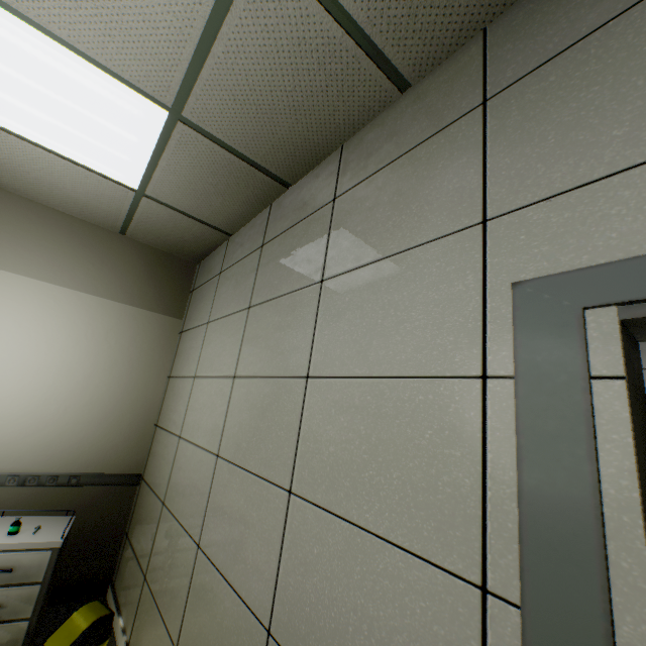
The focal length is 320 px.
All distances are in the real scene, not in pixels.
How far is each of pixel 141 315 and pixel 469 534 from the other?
11.4 feet

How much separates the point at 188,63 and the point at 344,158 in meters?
0.87

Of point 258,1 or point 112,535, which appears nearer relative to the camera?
point 258,1

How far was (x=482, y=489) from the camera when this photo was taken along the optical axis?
803 millimetres

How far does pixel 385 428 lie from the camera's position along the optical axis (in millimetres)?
1082

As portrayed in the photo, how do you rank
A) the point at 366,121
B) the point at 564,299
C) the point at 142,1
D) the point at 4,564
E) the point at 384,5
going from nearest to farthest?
the point at 564,299, the point at 384,5, the point at 142,1, the point at 366,121, the point at 4,564

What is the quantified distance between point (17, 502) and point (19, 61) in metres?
3.11

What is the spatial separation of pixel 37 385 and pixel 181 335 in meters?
1.23

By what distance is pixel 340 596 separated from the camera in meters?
1.03

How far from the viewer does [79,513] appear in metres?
2.86

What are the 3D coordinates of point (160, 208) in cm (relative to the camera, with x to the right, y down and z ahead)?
(-139, -98, 277)

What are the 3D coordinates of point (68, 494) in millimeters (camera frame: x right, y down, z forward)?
(-2233, 1499, 2830)

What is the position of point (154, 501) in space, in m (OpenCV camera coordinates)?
(-1.38, 1.46, 2.65)

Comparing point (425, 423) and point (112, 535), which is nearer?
point (425, 423)

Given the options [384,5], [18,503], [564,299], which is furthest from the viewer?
[18,503]

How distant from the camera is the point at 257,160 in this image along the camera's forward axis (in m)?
2.08

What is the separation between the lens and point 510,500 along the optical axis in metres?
0.75

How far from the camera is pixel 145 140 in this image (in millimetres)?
2045

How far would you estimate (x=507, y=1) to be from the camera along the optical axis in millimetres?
1162

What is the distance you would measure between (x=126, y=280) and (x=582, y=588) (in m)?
3.83

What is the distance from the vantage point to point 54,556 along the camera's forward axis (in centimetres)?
206

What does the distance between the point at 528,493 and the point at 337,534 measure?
67 cm

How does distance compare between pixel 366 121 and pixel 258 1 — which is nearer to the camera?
pixel 258 1
